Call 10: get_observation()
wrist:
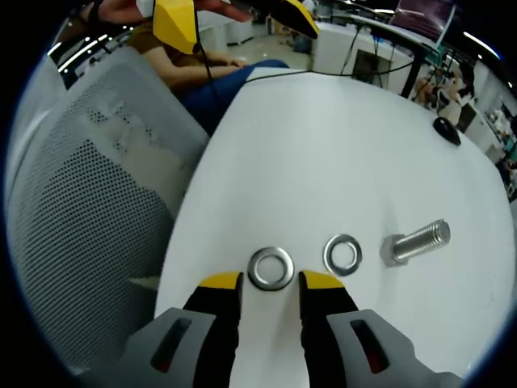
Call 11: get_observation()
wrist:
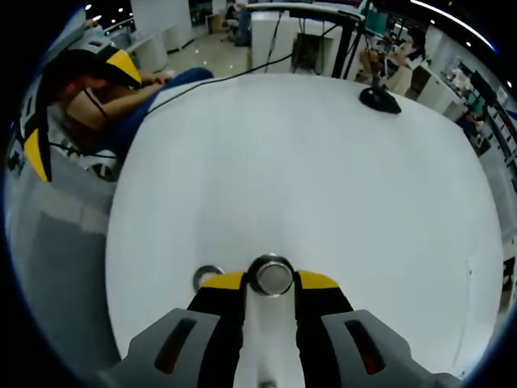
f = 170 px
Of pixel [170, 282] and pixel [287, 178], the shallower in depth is pixel [170, 282].
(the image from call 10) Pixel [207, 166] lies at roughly 17.8 cm from the camera.
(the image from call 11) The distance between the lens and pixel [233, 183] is 18.1 cm.
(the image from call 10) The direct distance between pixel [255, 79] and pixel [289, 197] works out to 25.2 cm.
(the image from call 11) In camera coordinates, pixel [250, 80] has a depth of 27.8 cm.
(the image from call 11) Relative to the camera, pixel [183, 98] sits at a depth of 26.1 cm.
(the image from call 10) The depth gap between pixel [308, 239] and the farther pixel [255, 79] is 13.1 cm.
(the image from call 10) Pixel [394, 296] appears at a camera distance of 10.2 cm.
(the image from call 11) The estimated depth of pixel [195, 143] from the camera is 20.7 cm.
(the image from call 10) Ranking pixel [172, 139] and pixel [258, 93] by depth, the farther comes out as pixel [258, 93].
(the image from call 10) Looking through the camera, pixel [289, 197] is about 15.5 cm away.
